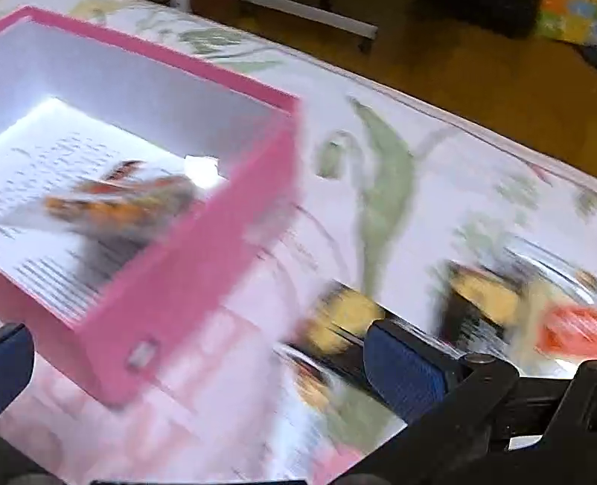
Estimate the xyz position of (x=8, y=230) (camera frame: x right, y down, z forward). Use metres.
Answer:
(-0.226, -0.007, 0.393)

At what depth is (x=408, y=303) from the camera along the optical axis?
385mm

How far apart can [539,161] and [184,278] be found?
14.82 inches

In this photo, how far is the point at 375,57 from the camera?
134.9 centimetres

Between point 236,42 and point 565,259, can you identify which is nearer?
point 565,259

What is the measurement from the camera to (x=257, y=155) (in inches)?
12.21

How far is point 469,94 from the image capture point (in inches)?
50.95

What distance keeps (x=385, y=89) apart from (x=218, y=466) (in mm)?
417

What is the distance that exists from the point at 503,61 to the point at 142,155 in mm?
1253

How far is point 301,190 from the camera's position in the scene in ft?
1.46

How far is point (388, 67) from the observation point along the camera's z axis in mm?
1325

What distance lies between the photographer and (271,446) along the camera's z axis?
12.44 inches

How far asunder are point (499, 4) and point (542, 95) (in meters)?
0.31

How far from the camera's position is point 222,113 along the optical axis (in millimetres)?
392

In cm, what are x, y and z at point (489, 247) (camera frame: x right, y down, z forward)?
(15.1, 0.6, 42.0)

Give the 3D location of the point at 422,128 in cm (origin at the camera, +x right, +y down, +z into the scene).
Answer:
(12.0, -10.6, 51.1)

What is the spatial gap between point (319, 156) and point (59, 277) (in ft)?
0.77

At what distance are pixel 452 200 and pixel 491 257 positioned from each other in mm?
66

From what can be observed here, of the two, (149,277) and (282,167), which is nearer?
(149,277)

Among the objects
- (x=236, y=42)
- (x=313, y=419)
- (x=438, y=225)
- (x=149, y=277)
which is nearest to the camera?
(x=149, y=277)

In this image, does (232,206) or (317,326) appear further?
(317,326)

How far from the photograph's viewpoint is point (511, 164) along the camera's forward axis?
1.606ft

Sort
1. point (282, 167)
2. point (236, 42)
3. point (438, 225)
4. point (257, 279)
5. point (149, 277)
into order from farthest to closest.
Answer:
point (236, 42) > point (438, 225) > point (257, 279) > point (282, 167) > point (149, 277)
